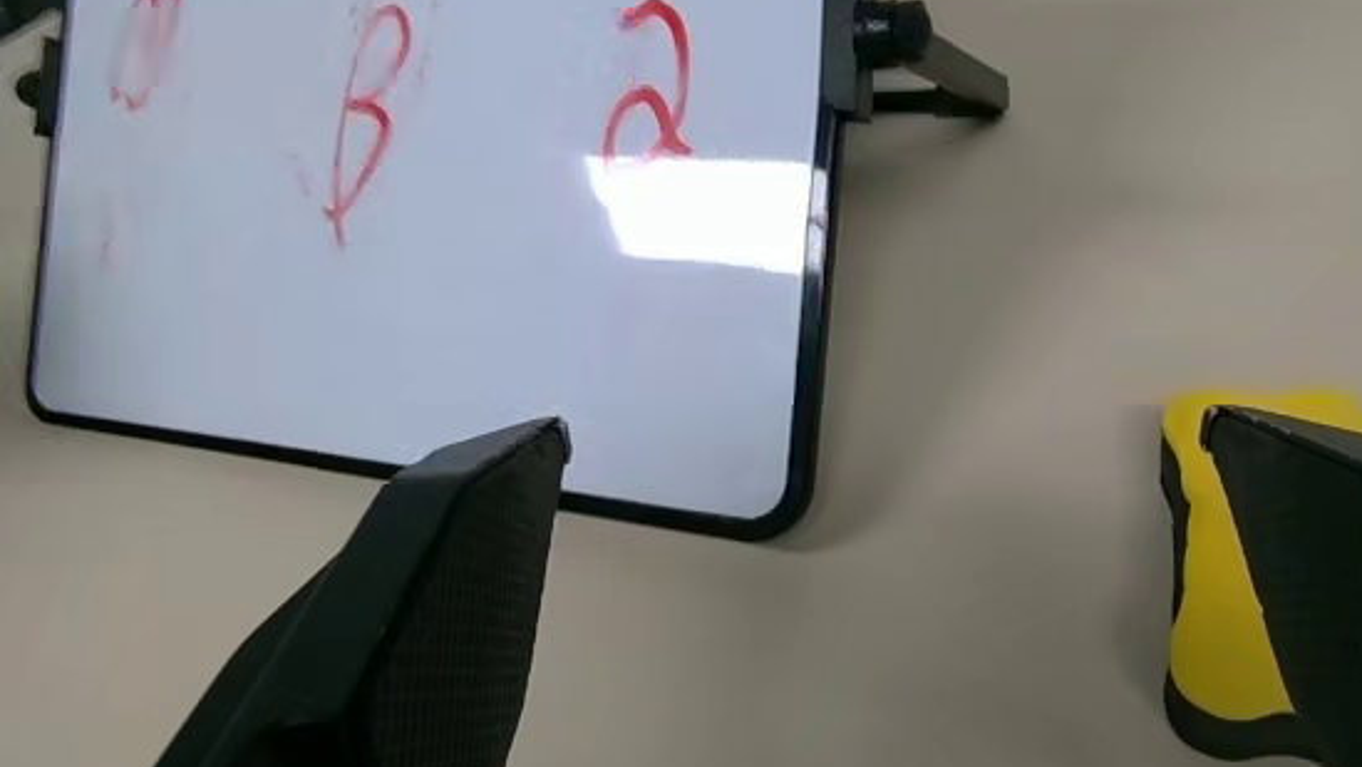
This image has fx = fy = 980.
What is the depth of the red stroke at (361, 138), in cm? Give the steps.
True size ≈ 6.3 cm
Endpoints: (338, 243), (392, 6)
Size in the image = √((392 - 338)² + (243 - 6)²) = 243 px
Depth = focal length · true size / size in the image = 980 · 6.3 / 243 = 25.4 cm
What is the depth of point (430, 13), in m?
0.245
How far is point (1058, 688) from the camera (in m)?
0.177
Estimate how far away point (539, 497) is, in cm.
9.6
